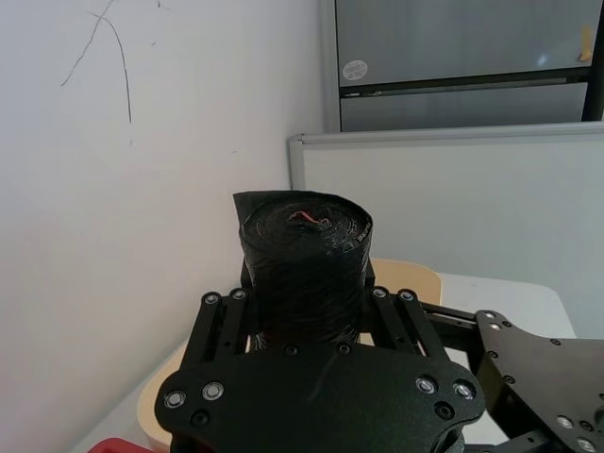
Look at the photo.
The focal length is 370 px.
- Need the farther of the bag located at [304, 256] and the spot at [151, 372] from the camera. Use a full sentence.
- Comparing the spot at [151, 372] and the bag located at [304, 256], the more distant object is the spot at [151, 372].
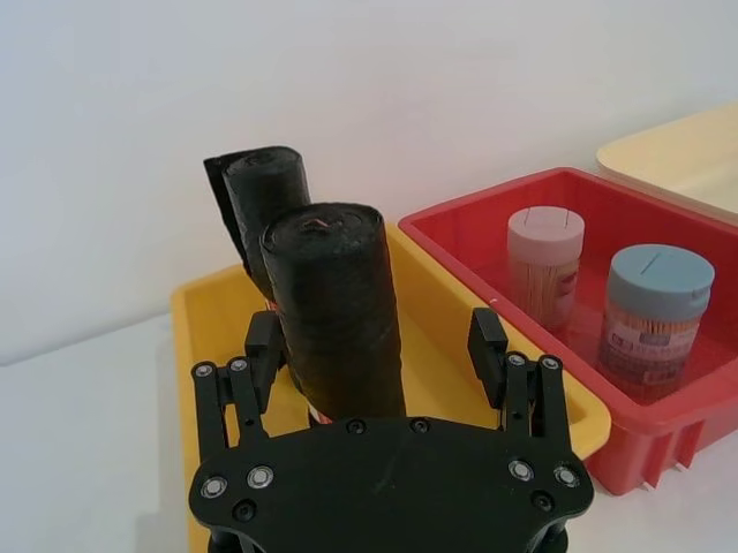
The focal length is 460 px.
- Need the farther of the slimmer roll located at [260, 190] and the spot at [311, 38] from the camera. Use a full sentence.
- Comparing the spot at [311, 38] and the slimmer roll located at [260, 190], the more distant object is the spot at [311, 38].
